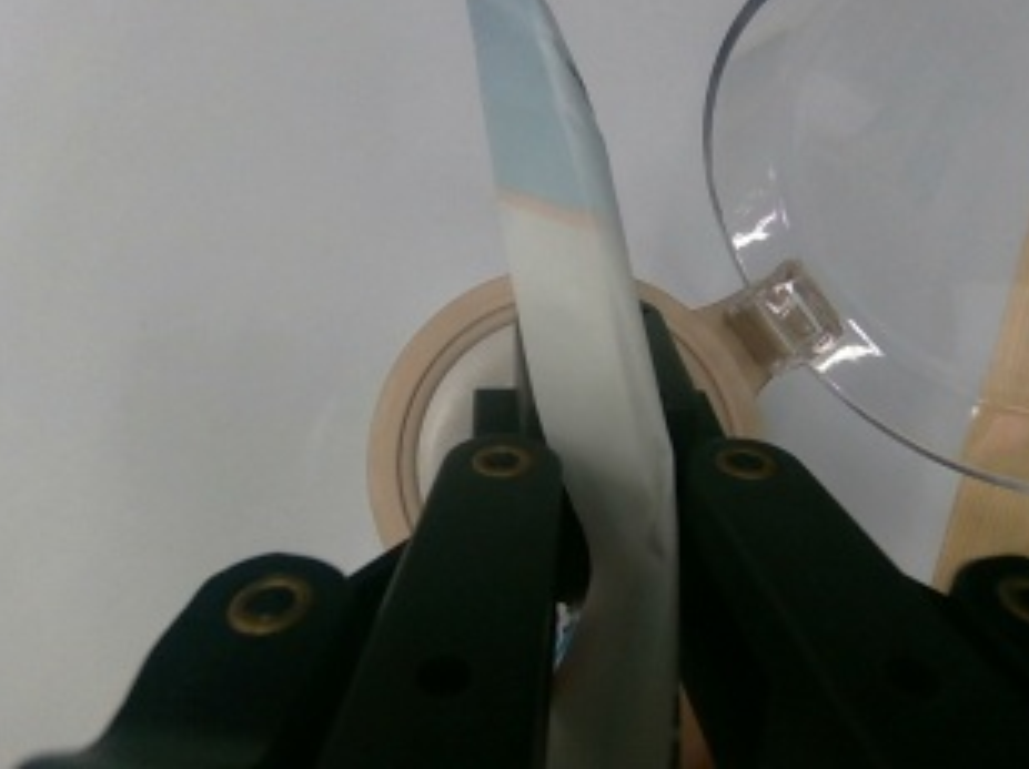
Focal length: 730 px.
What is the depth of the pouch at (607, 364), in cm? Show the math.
Real size ≈ 1.6 cm
Edge pixels: (529, 373), (651, 360)
Apparent size = √((651 − 529)² + (373 − 360)²) = 123 px
Depth = focal length × real size ÷ apparent size = 730 × 1.6 ÷ 123 = 9.5 cm
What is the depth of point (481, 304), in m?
0.145
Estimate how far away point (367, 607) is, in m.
0.067
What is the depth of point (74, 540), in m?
0.230
